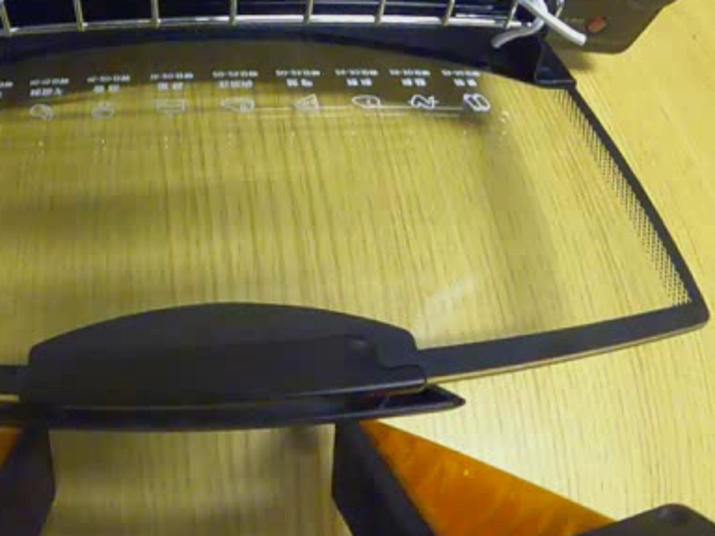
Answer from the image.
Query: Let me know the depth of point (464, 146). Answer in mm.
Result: Depth: 230 mm.
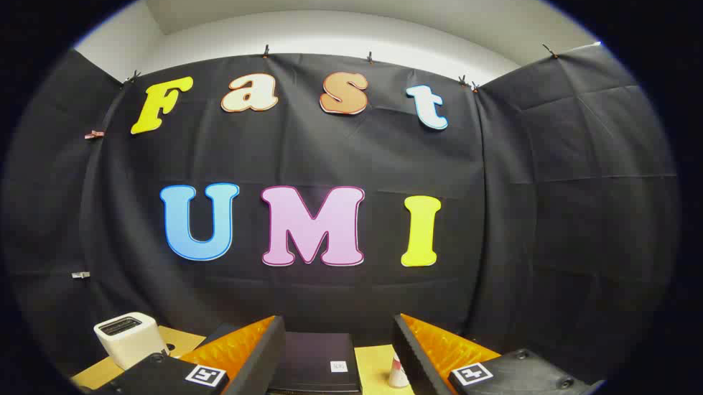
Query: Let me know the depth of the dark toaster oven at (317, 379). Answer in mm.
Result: Depth: 274 mm.
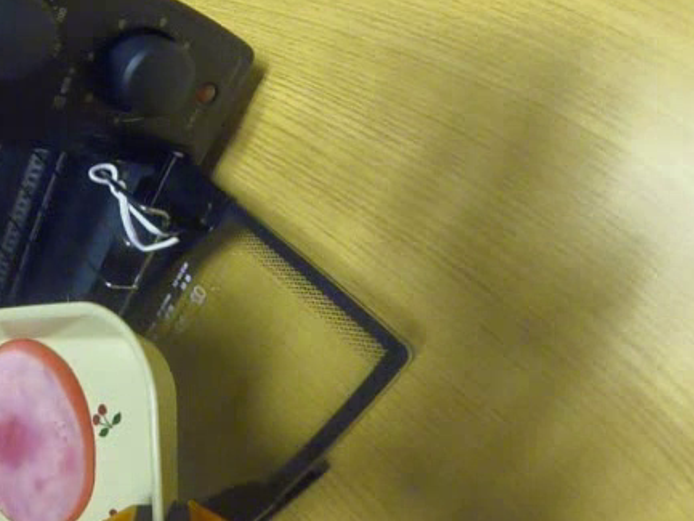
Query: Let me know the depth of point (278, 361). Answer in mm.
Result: Depth: 249 mm.
